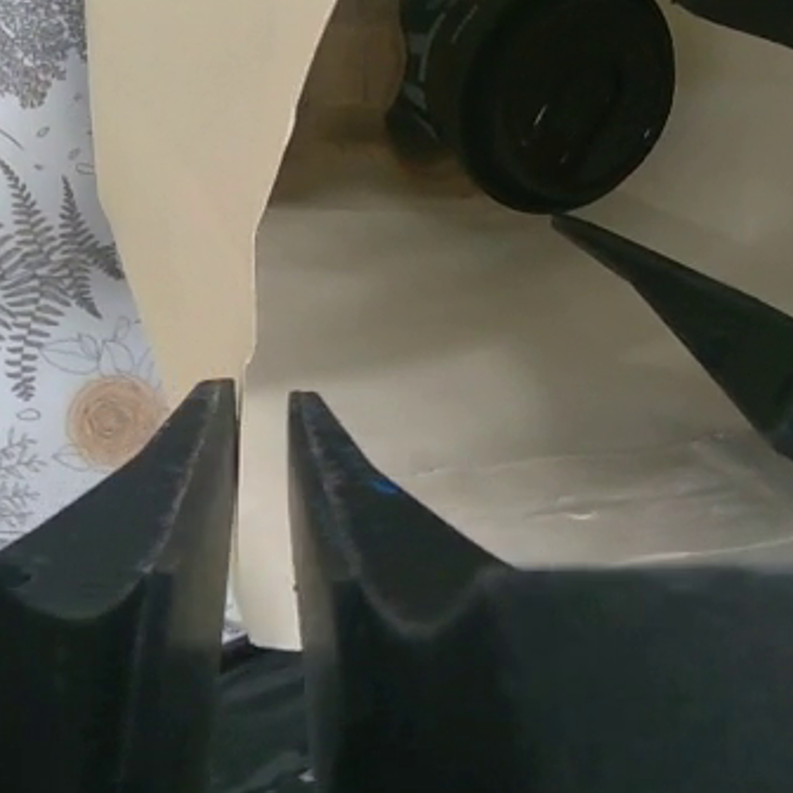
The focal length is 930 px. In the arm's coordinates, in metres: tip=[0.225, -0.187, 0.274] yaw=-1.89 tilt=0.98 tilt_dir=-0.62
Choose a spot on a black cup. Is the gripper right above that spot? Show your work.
Black cup: at (539, 69)
Spot straight below the gripper: (17, 359)
Offset right in the image ≈ 0.126 m
Offset up in the image ≈ 0.092 m
Image right, in the arm's axes = (cos(yaw), sin(yaw)) = (cos(-1.89), sin(-1.89)) = (-0.314, -0.949)
Image up, in the arm's axes = (-sin(yaw), cos(yaw)) = (0.949, -0.314)
Move = offset right × image right + offset up × image up = 0.126 × (-0.314, -0.949) + 0.092 × (0.949, -0.314) = (0.048, -0.148) m
New position = tip + move = (0.225, -0.187) + (0.048, -0.148) = (0.273, -0.335) m
Length of the move = √(0.048² + (-0.148)²) = 0.156 m
Lined up (within 0.02 m)? 0.156 ≥ 0.02, so no
